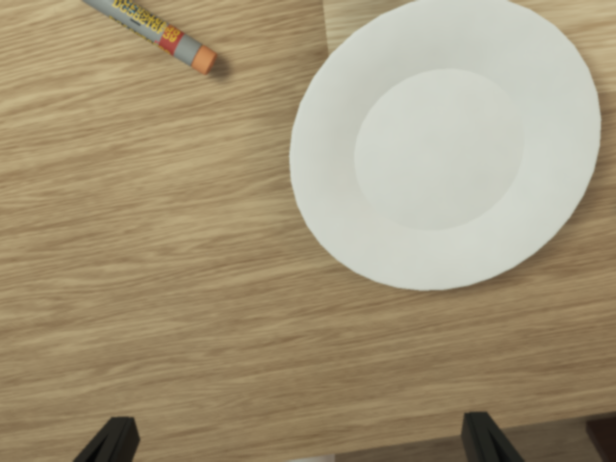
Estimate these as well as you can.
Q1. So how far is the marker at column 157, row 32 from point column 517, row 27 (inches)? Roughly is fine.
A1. Around 9 inches

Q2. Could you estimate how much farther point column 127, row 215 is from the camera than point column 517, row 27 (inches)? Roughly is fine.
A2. Around 3 inches

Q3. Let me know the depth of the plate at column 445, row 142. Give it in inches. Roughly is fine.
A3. Around 14 inches

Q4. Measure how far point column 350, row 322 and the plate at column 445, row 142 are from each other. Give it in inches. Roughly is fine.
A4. Around 7 inches

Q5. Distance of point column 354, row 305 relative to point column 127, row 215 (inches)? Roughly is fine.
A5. Around 8 inches

